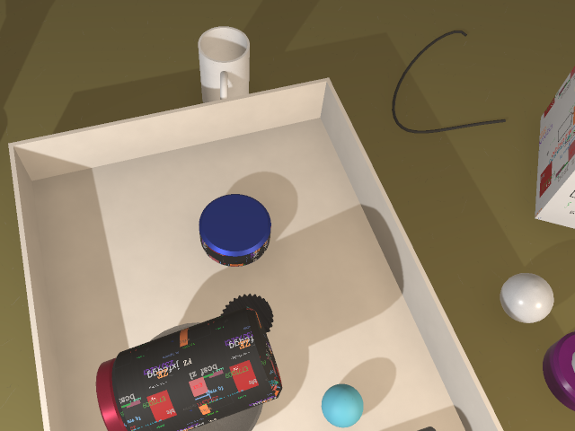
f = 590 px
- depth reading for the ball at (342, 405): 59 cm
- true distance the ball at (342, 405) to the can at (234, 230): 23 cm
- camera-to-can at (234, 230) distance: 69 cm
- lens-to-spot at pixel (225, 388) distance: 50 cm
